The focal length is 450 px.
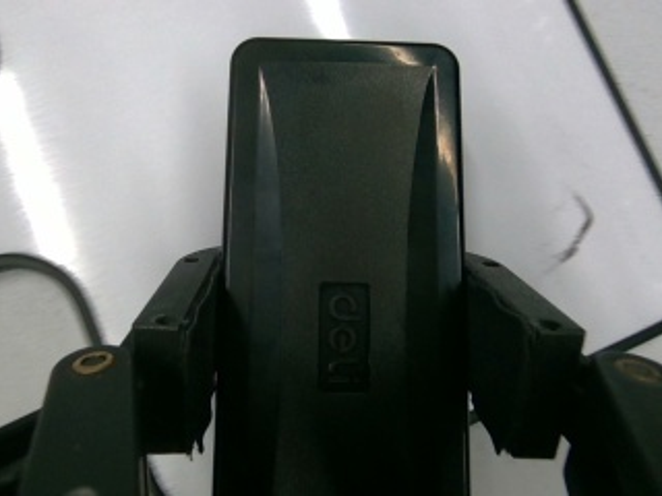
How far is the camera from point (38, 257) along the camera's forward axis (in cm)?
10.7

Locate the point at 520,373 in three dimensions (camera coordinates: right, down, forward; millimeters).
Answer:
(27, 18, 67)

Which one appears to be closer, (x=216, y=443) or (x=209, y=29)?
(x=216, y=443)

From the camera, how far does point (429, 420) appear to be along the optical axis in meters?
0.078

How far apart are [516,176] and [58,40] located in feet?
0.434

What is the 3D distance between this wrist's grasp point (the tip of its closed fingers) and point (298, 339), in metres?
0.037

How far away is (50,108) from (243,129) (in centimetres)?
6.7

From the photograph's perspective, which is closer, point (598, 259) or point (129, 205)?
point (129, 205)

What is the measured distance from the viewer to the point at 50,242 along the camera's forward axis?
108 mm

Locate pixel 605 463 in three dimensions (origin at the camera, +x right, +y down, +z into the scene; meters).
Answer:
(0.034, 0.027, 0.059)

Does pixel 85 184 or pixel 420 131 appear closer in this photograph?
pixel 420 131

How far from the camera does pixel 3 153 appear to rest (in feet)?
0.357

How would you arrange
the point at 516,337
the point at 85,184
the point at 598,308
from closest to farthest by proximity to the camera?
the point at 516,337 < the point at 85,184 < the point at 598,308

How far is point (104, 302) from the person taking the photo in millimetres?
109

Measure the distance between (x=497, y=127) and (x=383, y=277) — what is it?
77mm

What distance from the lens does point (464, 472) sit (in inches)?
3.08

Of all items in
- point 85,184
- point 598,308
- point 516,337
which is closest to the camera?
point 516,337

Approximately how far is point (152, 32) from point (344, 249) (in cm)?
8.9

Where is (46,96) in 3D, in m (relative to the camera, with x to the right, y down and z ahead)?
(-0.076, -0.041, 0.113)

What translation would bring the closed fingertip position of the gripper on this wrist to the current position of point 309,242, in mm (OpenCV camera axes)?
(-2, -7, -33)

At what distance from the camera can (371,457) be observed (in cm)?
7.6

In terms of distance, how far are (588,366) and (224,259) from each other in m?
0.059

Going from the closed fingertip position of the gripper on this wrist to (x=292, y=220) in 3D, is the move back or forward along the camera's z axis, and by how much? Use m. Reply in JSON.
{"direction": "back", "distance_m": 0.032}

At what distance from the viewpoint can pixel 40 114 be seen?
0.367ft

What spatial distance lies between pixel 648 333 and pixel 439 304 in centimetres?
8.8

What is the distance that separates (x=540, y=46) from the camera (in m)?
0.139

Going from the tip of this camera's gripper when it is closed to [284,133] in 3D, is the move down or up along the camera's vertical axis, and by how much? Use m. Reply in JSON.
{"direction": "up", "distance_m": 0.028}
